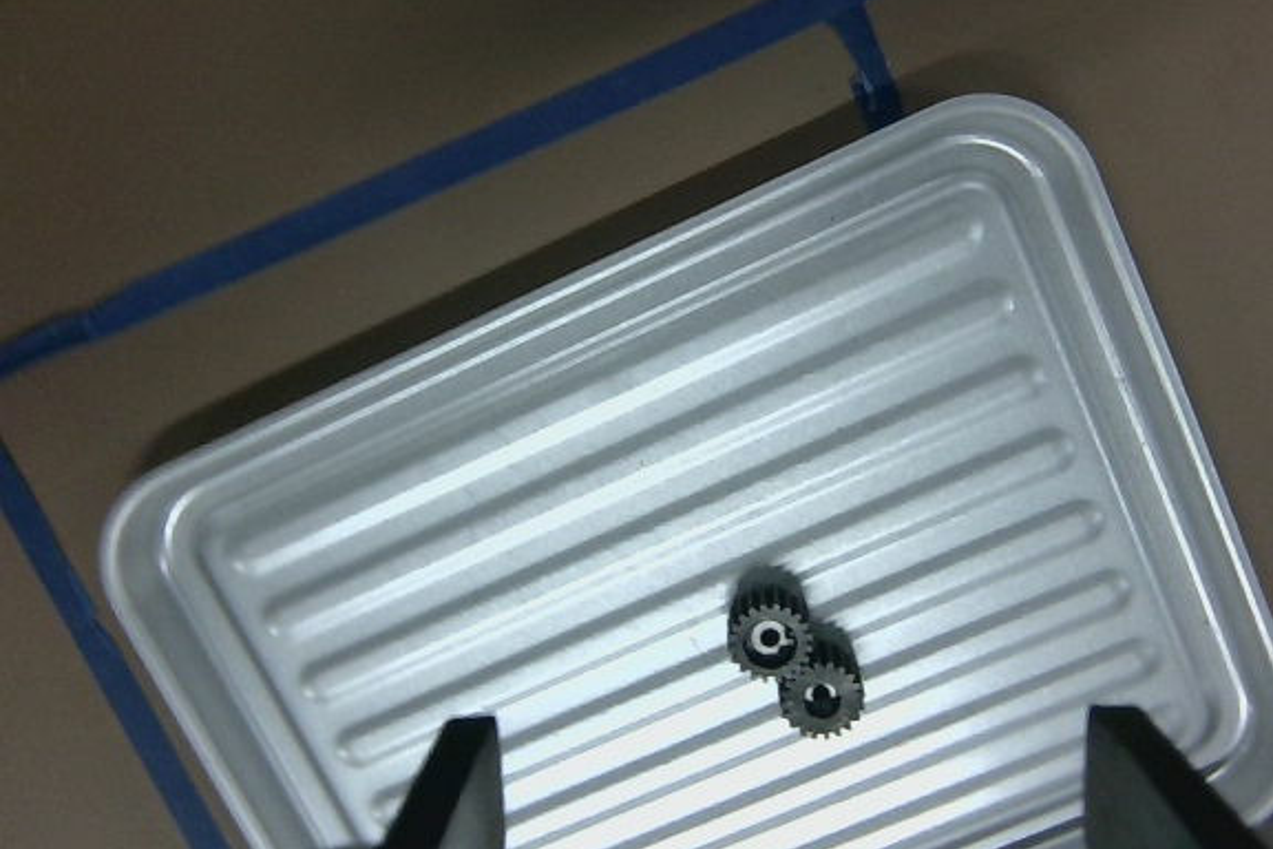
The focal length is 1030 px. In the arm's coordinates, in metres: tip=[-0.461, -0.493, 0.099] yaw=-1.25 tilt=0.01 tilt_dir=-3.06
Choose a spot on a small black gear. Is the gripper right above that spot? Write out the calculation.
Small black gear: at (767, 631)
Going straight down, the gripper lands at: (760, 548)
Gap right in the picture ≈ 0.002 m
Gap up in the picture ≈ -0.020 m
Picture right, in the arm's axes = (cos(yaw), sin(yaw)) = (cos(-1.25), sin(-1.25)) = (0.315, -0.949)
Picture up, in the arm's axes = (-sin(yaw), cos(yaw)) = (0.949, 0.315)
Move = gap right × picture right + gap up × picture up = 0.002 × (0.315, -0.949) + (-0.020) × (0.949, 0.315) = (-0.018, -0.008) m
Target = tip + move = (-0.461, -0.493) + (-0.018, -0.008) = (-0.479, -0.501) m
Distance to move = √((-0.018)² + (-0.008)²) = 0.01970 m
Lined up (within 0.02 m)? 0.01970 < 0.02, so yes
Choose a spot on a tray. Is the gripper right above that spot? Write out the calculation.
Tray: at (887, 381)
Going straight down, the gripper lands at: (760, 548)
Gap right in the picture ≈ 0.032 m
Gap up in the picture ≈ 0.043 m
Picture right, in the arm's axes = (cos(yaw), sin(yaw)) = (cos(-1.25), sin(-1.25)) = (0.315, -0.949)
Picture up, in the arm's axes = (-sin(yaw), cos(yaw)) = (0.949, 0.315)
Move = gap right × picture right + gap up × picture up = 0.032 × (0.315, -0.949) + 0.043 × (0.949, 0.315) = (0.051, -0.017) m
Target = tip + move = (-0.461, -0.493) + (0.051, -0.017) = (-0.410, -0.510) m
Distance to move = √(0.051² + (-0.017)²) = 0.054 m
Lined up (within 0.02 m)? 0.054 ≥ 0.02, so no
